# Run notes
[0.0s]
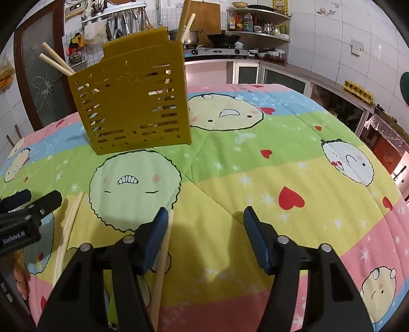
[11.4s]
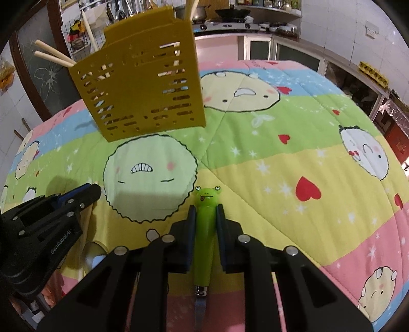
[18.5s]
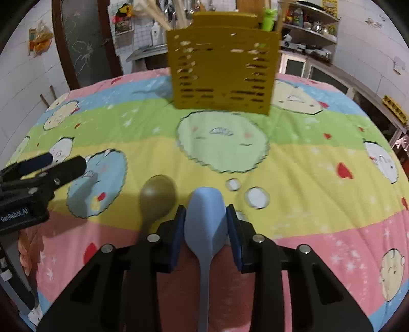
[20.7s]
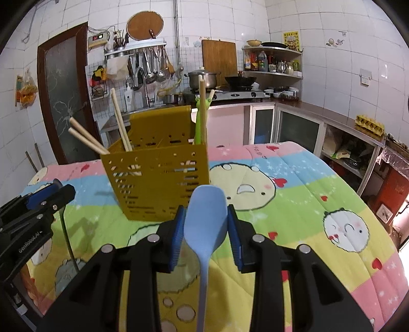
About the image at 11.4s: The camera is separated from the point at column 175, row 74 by 140 mm.
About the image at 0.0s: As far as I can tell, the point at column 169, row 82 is 152 mm from the camera.
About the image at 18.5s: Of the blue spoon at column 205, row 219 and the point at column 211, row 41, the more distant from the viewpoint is the point at column 211, row 41.
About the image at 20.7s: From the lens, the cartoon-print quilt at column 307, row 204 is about 230 mm away.
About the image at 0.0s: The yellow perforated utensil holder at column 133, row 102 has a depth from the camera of 160 mm.
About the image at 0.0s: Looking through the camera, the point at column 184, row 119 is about 184 mm away.
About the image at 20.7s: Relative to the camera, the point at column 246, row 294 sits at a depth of 132 mm.
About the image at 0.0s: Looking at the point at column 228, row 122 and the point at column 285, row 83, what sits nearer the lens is the point at column 228, row 122.
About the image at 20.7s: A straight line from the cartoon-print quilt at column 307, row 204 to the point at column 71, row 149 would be 1952 mm long.
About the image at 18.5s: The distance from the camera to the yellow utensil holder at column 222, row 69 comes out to 181 mm.
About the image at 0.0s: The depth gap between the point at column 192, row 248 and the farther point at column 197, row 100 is 182 mm.
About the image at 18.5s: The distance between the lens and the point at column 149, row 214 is 127 mm.
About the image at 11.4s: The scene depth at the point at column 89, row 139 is 210 mm.
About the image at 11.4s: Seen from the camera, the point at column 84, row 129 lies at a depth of 230 mm.
